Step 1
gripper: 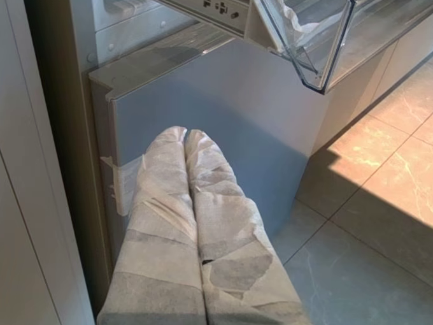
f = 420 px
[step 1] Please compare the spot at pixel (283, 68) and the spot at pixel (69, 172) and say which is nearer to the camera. spot at pixel (69, 172)
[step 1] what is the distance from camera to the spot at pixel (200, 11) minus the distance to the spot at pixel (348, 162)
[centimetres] -116
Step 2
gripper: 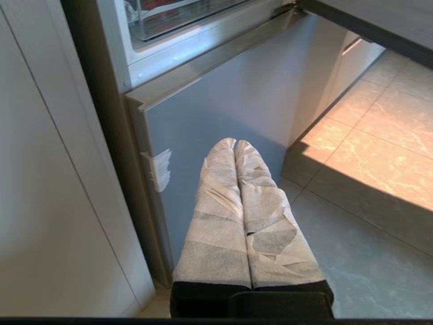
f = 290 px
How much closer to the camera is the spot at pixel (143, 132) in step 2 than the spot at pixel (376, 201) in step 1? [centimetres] 98
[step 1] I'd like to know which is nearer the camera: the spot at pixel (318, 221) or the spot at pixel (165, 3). spot at pixel (165, 3)
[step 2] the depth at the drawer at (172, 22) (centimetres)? 52
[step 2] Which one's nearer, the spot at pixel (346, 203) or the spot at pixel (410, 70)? spot at pixel (346, 203)
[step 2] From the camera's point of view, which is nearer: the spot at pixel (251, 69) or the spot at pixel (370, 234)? spot at pixel (251, 69)
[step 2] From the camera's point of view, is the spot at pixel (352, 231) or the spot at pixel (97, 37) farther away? spot at pixel (352, 231)
